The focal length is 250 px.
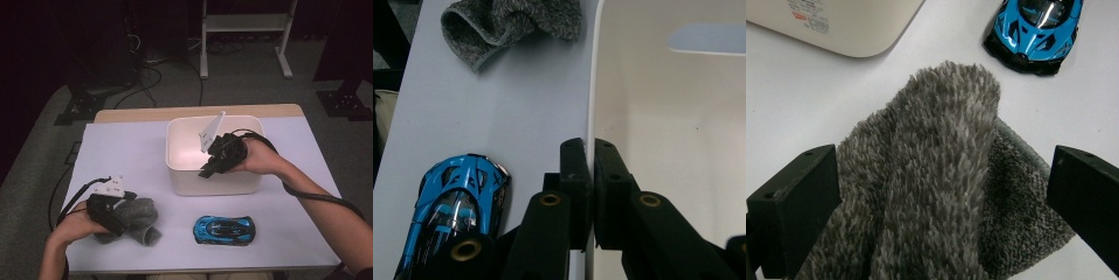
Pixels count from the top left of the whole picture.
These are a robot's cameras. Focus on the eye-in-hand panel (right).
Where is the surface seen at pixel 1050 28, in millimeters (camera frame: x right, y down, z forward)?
(97, -92, 211)

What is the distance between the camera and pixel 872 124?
0.423 ft

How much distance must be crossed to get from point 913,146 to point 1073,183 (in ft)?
0.178

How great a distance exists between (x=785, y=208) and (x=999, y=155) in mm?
100

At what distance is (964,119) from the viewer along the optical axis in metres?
0.088

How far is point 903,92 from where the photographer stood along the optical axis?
110mm

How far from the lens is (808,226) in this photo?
71 millimetres

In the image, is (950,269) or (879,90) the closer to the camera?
(950,269)

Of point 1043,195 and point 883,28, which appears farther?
point 883,28

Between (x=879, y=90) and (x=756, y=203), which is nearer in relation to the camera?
(x=756, y=203)

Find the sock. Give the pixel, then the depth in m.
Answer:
[936, 145], 0.088 m

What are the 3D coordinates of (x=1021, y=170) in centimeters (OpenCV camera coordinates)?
(4.2, 1.5, 12.2)

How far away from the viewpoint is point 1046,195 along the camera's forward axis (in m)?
0.113

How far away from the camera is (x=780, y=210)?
5.9 centimetres

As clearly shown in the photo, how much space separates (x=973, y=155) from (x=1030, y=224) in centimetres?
5.5

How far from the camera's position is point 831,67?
0.194m

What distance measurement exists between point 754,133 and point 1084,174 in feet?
0.604

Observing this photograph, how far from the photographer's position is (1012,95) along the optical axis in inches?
8.01
